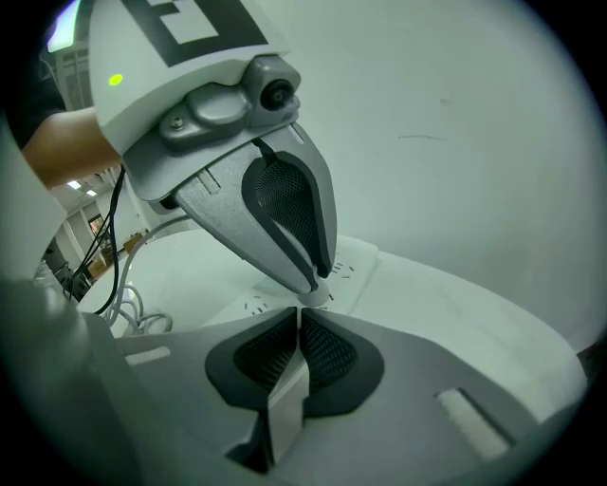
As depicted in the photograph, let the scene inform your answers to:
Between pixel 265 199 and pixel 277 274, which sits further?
pixel 265 199

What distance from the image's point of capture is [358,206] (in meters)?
0.206

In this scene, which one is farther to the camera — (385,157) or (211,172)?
(385,157)

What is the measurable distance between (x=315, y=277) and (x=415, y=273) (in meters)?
0.137

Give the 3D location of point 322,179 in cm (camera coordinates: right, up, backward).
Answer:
(1.6, 5.1, -11.4)

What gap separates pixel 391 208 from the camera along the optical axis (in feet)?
0.604

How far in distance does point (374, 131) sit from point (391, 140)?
0.024 metres

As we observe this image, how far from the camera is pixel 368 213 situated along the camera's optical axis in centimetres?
20.4

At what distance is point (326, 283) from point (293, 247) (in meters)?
0.055

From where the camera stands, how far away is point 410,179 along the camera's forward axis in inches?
6.04

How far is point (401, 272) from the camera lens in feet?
0.520

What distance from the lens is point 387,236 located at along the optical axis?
0.678 feet

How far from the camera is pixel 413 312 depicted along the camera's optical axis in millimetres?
112

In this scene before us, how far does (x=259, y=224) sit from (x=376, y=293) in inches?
5.41

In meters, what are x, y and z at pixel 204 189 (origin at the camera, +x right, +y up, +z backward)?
(-0.057, 0.030, -0.070)

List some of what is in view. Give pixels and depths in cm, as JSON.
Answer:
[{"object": "strip", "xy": [358, 265], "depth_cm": 14.7}]

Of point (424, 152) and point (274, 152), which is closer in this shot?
point (274, 152)

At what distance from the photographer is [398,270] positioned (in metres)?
0.163
